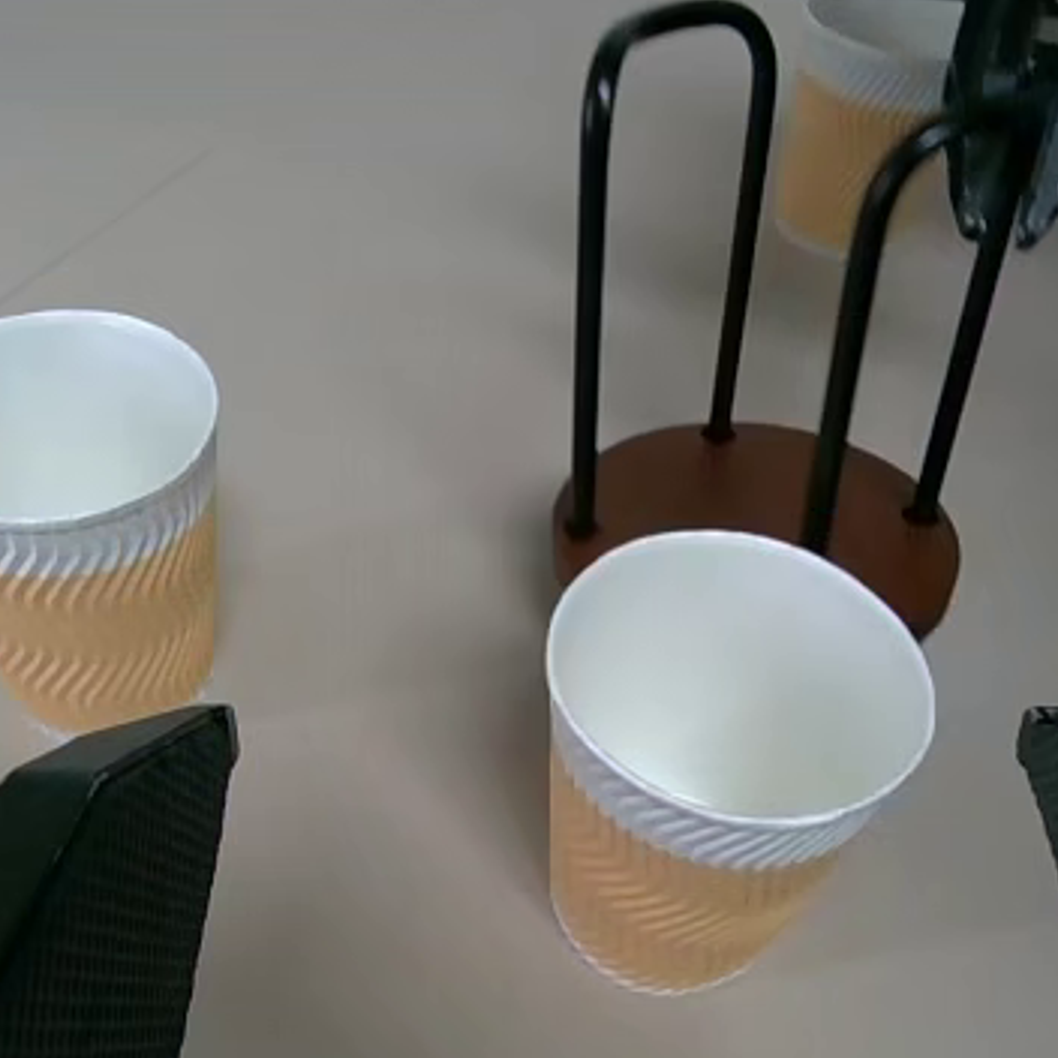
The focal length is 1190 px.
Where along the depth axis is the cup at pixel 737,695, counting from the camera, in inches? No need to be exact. Approximately 10 in
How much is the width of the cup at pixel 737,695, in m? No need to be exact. Approximately 0.07 m
